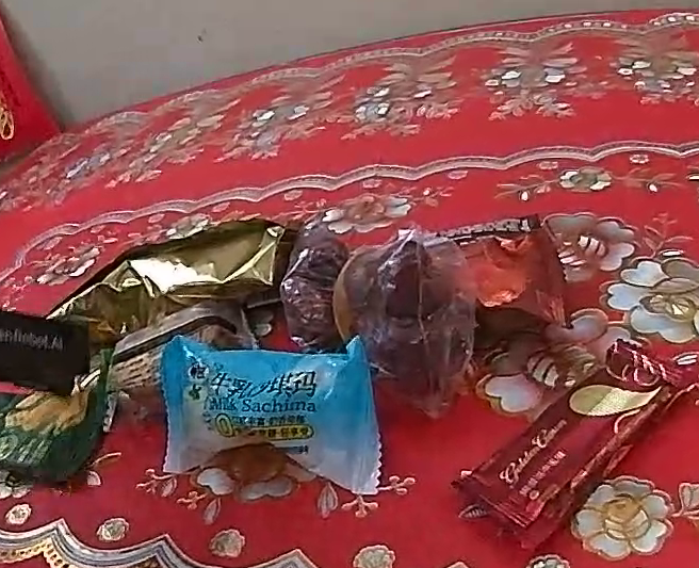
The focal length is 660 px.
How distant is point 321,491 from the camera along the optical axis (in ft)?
0.674

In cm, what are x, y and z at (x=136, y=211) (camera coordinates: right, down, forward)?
(-14.9, -5.5, 45.2)

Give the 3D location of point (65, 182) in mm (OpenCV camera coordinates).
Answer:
(-265, -105, 583)

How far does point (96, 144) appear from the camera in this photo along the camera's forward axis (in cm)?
66.7

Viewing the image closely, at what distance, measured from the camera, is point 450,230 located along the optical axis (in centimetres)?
31.8

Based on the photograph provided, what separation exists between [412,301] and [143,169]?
378 millimetres

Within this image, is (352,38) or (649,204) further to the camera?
(352,38)

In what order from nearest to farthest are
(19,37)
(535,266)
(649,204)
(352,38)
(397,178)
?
(535,266)
(649,204)
(397,178)
(352,38)
(19,37)

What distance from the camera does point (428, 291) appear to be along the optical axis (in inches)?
8.20

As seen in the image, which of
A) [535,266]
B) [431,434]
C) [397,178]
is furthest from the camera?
[397,178]

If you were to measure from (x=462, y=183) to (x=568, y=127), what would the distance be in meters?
0.090

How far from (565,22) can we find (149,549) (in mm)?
573

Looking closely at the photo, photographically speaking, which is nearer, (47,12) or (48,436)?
(48,436)

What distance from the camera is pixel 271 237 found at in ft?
0.895

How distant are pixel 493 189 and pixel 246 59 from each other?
1.460 ft

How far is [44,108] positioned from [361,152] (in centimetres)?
54.4

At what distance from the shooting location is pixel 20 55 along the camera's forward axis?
0.737m

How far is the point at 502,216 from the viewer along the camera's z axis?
0.316 m

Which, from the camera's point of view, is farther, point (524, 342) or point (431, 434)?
point (524, 342)

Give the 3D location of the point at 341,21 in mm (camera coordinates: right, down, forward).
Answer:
(3, -275, 653)

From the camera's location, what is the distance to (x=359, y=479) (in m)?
0.203

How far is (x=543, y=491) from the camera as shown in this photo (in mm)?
173

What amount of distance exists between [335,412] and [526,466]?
2.44 inches
